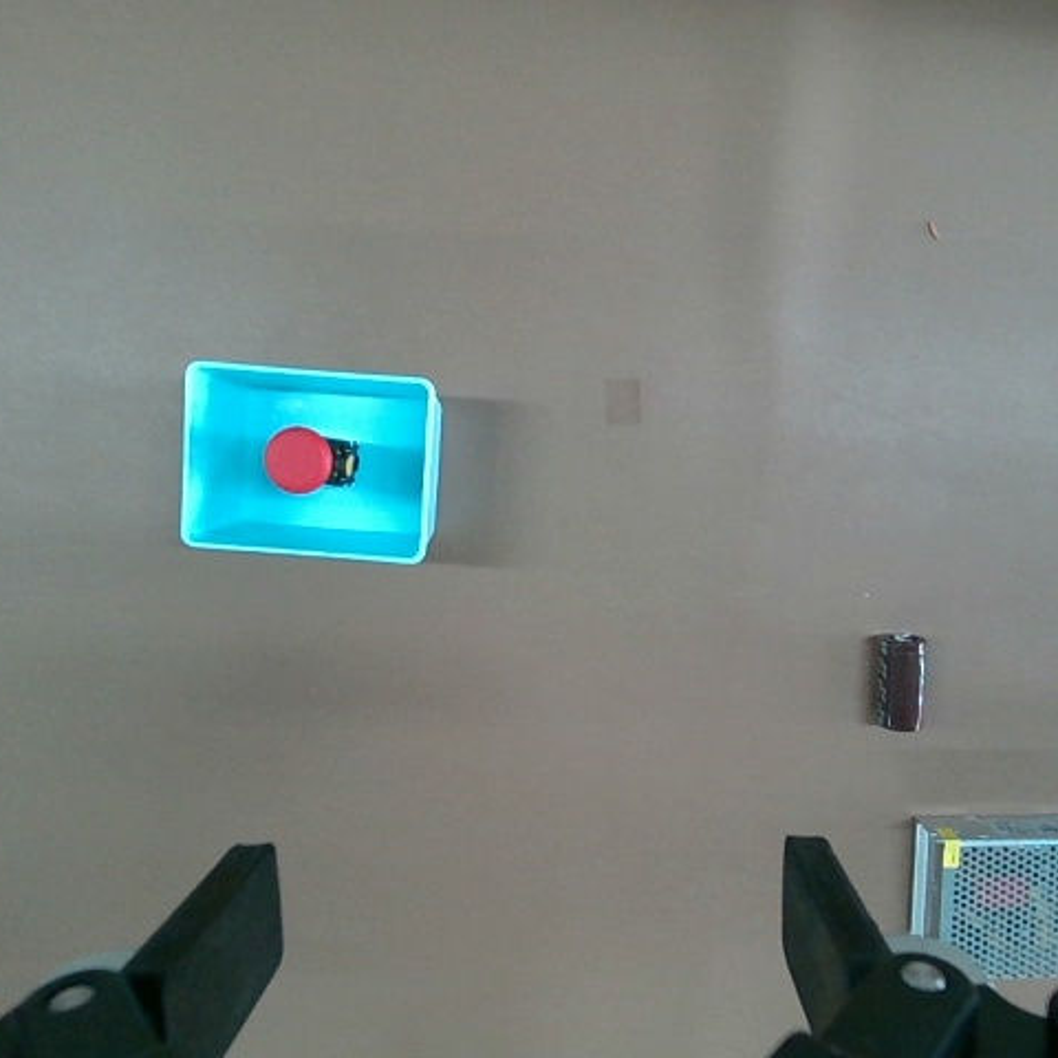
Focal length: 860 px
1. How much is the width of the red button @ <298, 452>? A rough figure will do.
approximately 4 cm
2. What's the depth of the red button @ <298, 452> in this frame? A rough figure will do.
approximately 49 cm
